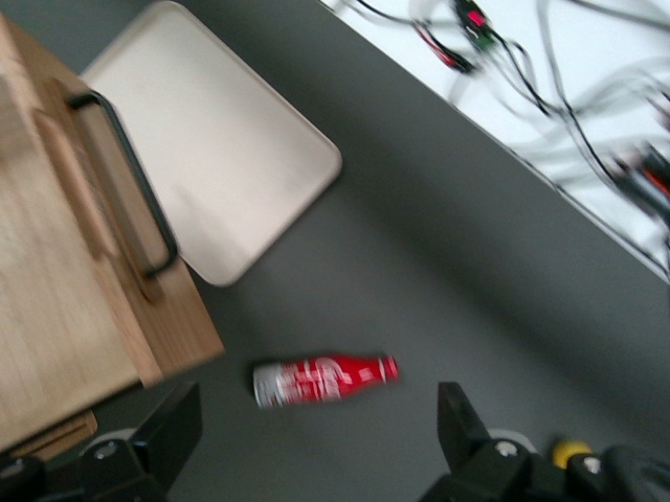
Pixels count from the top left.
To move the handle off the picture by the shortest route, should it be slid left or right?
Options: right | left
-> left
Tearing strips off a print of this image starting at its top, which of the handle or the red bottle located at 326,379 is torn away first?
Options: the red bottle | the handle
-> the handle
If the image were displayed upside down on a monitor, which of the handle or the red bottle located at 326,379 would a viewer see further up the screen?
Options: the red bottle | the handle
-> the red bottle
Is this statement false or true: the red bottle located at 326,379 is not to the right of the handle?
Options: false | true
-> false
